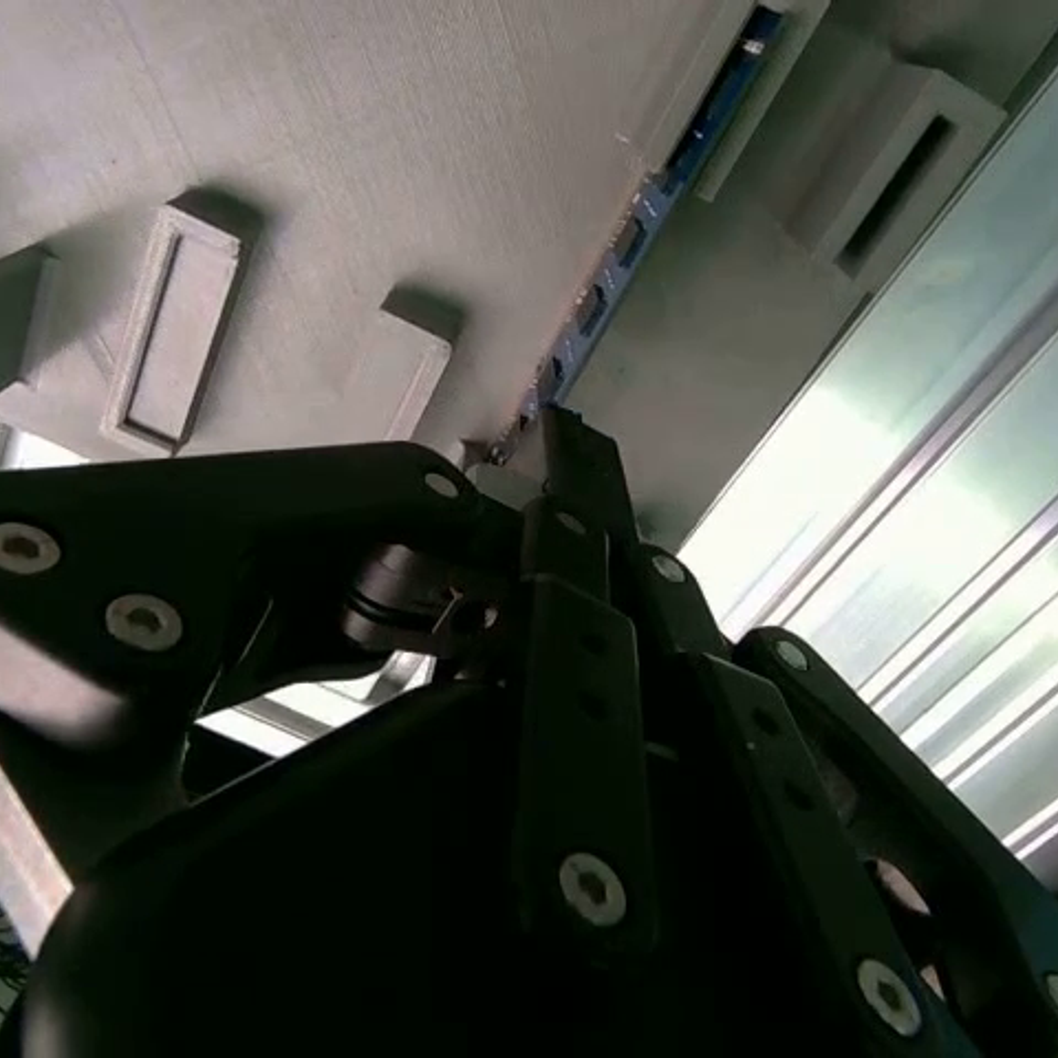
[request] What does the grey plastic holder block at (206, 232) measure across?
[reply] 1.8 centimeters
[request] Estimate the actual length of the grey plastic holder block at (206, 232).
[reply] 5.8 centimeters
